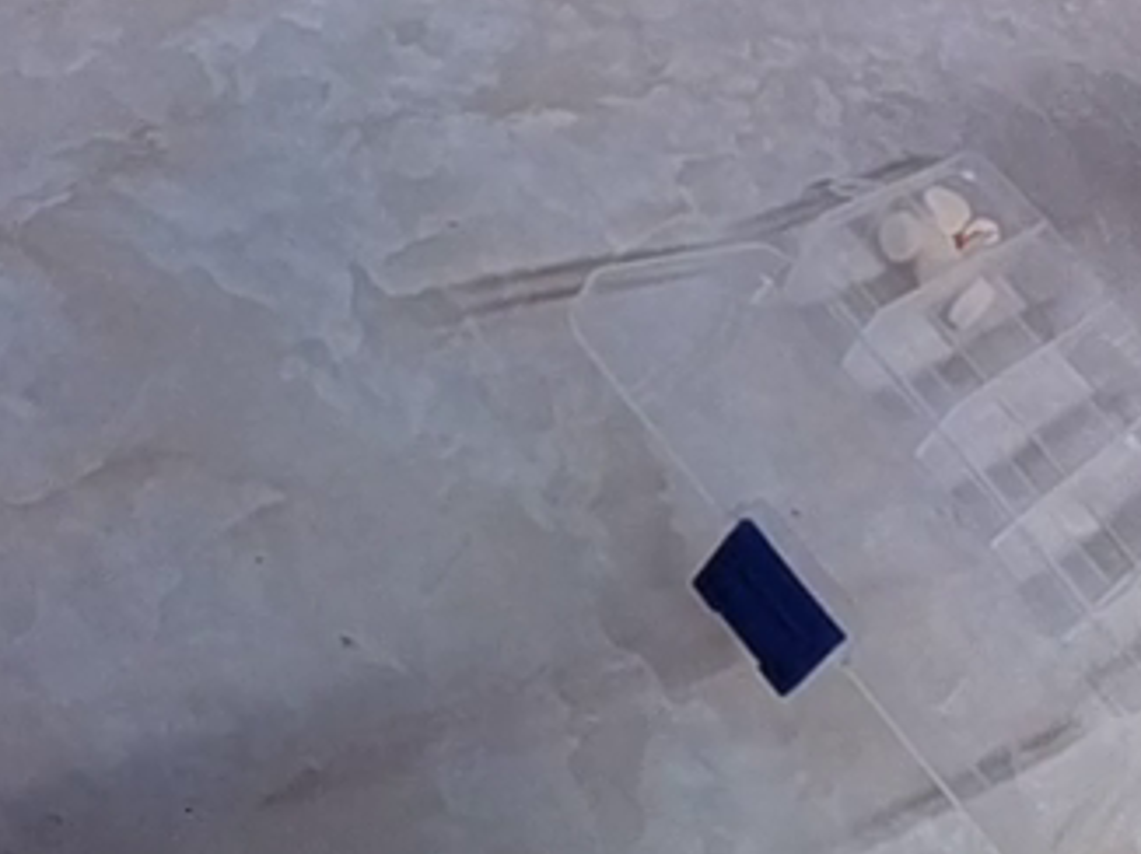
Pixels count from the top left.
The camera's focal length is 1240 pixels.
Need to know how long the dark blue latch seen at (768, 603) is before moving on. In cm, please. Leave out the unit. 2.7
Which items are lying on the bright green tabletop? The surface is not bright green but a mottled grey, and a clear plastic container with a dark blue part lies on it.
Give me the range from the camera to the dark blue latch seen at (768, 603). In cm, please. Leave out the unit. 19.1
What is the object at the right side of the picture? A clear plastic compartment box
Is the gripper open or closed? That cannot be determined, as no gripper is visible in the photo.
